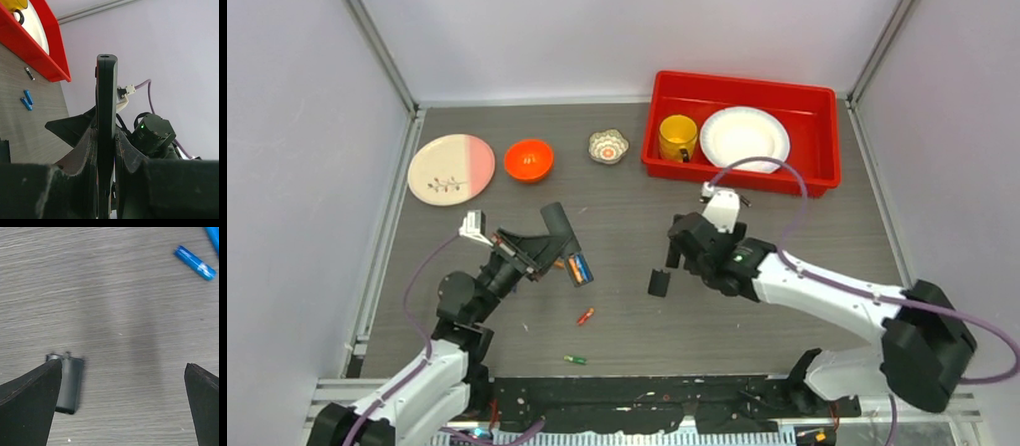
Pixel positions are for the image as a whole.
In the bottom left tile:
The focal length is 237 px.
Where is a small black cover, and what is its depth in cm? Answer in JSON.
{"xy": [68, 385], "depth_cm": 23.7}
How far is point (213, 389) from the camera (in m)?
0.103
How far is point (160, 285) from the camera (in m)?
0.221
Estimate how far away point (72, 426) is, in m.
0.241
